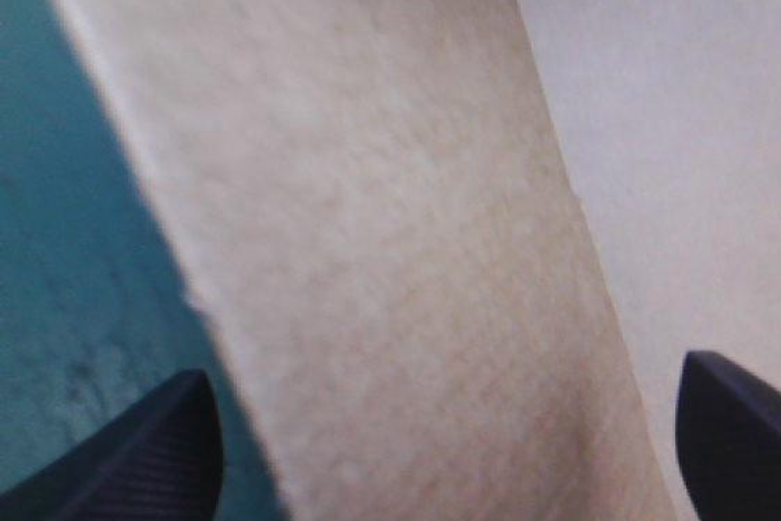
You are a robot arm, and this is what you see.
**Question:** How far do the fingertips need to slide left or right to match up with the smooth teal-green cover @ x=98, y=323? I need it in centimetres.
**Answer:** The left/right displacement of the smooth teal-green cover @ x=98, y=323 relative to the tool tip is 9.4 centimetres left.

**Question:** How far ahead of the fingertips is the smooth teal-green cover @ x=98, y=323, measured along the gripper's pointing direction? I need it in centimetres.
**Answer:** Only counting the approach direction, the smooth teal-green cover @ x=98, y=323 is forward of the fingertip plane by 6.8 centimetres.

